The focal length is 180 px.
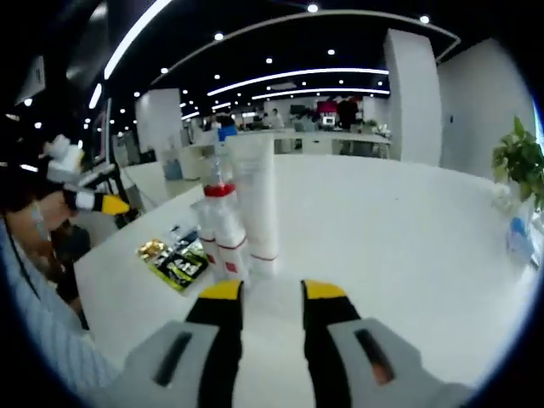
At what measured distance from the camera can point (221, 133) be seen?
9.611ft

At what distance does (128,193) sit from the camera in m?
1.525

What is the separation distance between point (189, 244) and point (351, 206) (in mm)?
386

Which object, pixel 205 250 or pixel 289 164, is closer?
pixel 205 250

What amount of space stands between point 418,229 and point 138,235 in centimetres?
68.0

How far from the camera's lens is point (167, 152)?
3404 mm

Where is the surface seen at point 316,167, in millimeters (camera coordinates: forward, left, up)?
(788, -201, 164)

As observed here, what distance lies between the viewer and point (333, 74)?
3.899 meters

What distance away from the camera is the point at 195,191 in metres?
0.636

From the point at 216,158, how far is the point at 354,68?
4720mm

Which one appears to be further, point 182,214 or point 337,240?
point 182,214

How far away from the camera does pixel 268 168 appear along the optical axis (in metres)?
0.182

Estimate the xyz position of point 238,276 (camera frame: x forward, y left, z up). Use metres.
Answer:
(0.200, 0.041, -0.089)

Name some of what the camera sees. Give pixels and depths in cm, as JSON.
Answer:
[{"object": "tall tube", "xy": [257, 200], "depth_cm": 19.8}, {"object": "white table", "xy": [399, 229], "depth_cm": 29.9}]

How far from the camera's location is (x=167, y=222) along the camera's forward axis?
0.430 m

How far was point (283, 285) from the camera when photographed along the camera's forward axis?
0.230 meters

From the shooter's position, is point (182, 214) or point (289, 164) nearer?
point (182, 214)

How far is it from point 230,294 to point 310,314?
0.045m
